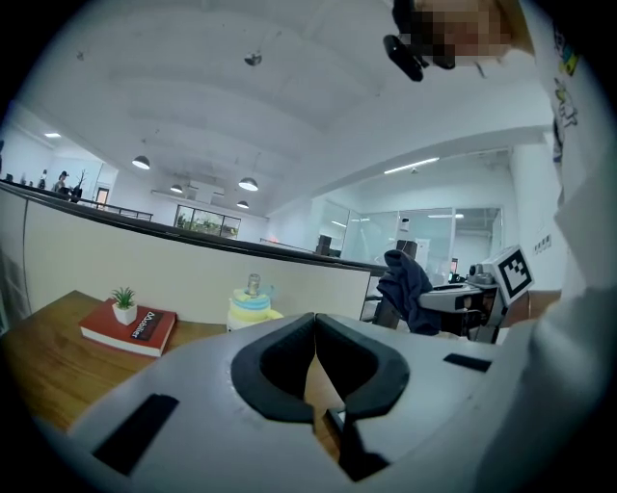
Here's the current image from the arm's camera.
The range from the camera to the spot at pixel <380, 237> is 3.5 m.
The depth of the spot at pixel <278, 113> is 2.3 m.
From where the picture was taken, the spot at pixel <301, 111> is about 2.2 m away.
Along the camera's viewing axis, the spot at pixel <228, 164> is 3.9 m out.
